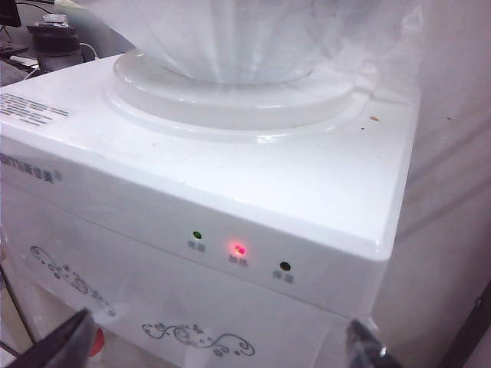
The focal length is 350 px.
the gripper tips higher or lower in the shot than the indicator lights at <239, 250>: lower
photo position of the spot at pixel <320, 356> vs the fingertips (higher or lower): lower
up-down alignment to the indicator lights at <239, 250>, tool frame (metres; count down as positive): 0.036
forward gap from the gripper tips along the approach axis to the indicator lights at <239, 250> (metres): 0.067
